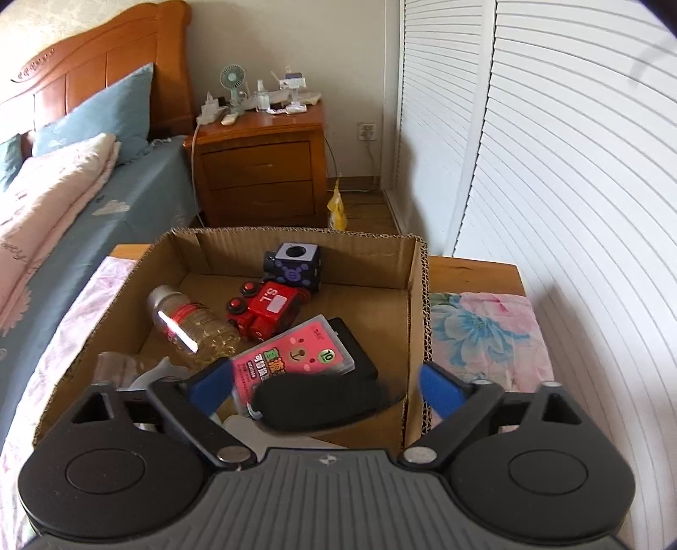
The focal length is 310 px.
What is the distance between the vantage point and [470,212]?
61.9cm

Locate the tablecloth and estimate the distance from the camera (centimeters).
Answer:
(482, 330), 27.0 centimeters

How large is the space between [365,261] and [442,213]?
0.69m

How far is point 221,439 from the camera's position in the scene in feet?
0.20

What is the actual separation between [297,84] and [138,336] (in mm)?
1000

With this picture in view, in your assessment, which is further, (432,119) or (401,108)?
(401,108)

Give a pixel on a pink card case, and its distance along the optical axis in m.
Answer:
[295, 355], 0.224 m

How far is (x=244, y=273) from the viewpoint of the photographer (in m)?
0.31

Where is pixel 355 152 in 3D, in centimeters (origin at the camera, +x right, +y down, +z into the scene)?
(12.7, -63.3, 136.6)

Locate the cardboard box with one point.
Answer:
(417, 305)

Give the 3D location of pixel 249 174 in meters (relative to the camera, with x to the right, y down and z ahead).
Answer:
(-0.268, -0.395, 1.008)

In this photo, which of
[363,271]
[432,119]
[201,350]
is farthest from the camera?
[432,119]

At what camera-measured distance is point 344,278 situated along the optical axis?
11.69 inches

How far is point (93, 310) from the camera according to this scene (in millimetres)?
314

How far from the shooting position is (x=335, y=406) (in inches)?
4.73

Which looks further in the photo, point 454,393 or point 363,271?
point 363,271

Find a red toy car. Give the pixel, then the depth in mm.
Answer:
(265, 311), 249 mm

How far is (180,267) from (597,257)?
0.48 metres

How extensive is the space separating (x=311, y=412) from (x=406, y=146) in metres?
1.24

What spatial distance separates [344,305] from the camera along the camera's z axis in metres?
0.29

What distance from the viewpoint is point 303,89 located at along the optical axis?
1.01 m
